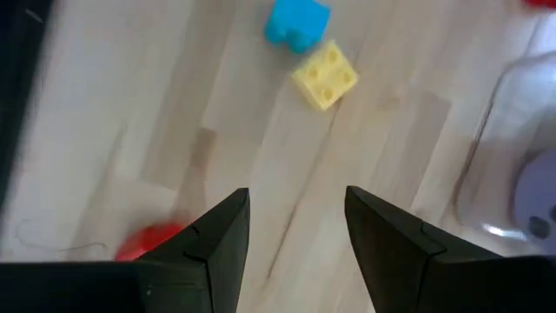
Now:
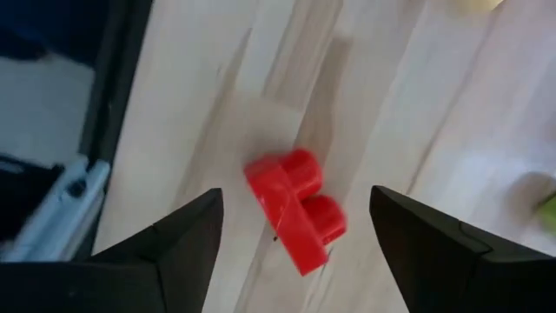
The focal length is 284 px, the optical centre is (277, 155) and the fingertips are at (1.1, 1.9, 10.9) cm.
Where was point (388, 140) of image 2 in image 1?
[255, 210]
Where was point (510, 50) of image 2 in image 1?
[350, 137]
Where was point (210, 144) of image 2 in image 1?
[93, 221]
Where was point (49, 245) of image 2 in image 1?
out of view
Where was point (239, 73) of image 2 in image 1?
[116, 163]
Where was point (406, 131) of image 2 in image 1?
[270, 203]
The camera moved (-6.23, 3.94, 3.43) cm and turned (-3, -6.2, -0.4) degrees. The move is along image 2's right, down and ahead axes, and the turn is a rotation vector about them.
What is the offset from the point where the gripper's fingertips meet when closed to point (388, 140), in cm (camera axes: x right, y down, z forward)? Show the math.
In image 1: (255, 210)
Lens distortion: small
Corrected for the turn = (255, 210) rotated by (3, 6.2, 0.4) degrees = (286, 195)
Disparity in x = 286 - 388 = -102 px
Pixels from centre = 286 - 277 = 9 px
Depth = (focal length · move right - pixels from centre · move ahead) / disparity = (284 · (-6.23) - 9 · 3.43) / (-102) = (-1769.32 - 30.87) / (-102) = -1800.19 / (-102) = 17.6 cm
Right of the camera = (x - centre x) · depth / focal length = (388 - 277) · 17.6 / 284 = 6.9 cm
Down from the camera = (y - centre y) · depth / focal length = (140 - 155) · 17.6 / 284 = -0.9 cm
From the fingertips = (right, down, depth) - fingertips = (6.9, -0.9, 17.6) - (1.1, 1.9, 10.9) = (5.8, -2.8, 6.7) cm
Would the fingertips close on that exact spot? no
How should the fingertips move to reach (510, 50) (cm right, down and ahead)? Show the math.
In image 1: (350, 137)
Lens distortion: small
Corrected for the turn = (350, 137) rotated by (3, 6.2, 0.4) degrees = (384, 122)
Disparity in x = 384 - 510 = -126 px
Pixels from centre = 384 - 277 = 107 px
Depth = (focal length · move right - pixels from centre · move ahead) / disparity = (284 · (-6.23) - 107 · 3.43) / (-126) = (-1769.32 - 367.01) / (-126) = -2136.33 / (-126) = 17.0 cm
Right of the camera ≈ 14.2 cm
Down from the camera ≈ -6.3 cm
From the fingertips = (right, down, depth) - fingertips = (14.2, -6.3, 17.0) - (1.1, 1.9, 10.9) = (13.1, -8.2, 6.1) cm
Would the fingertips close on that exact spot? no
